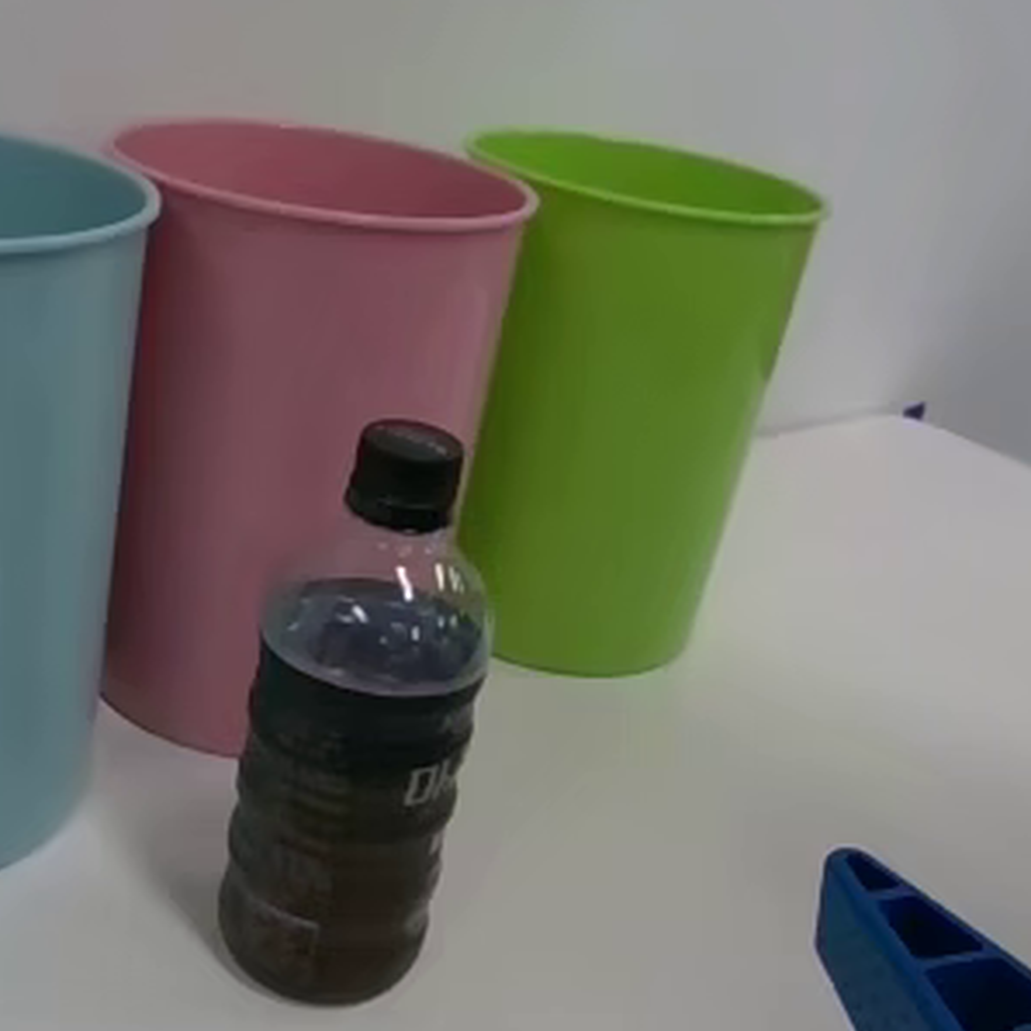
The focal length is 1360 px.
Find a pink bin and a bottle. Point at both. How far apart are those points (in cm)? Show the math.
Pink bin: pixel (275, 299), depth ≈ 45.8 cm
Bottle: pixel (361, 707), depth ≈ 37.9 cm
Offset in the image plane ≈ 12.9 cm
Depth offset = 45.8 - 37.9 = 7.9 cm
Distance = sqrt(offset in the image plane^2 + depth offset^2) = sqrt(12.9^2 + 7.9^2) = 15.1 cm
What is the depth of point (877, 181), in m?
0.913
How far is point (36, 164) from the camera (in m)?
0.481
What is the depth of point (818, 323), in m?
0.950
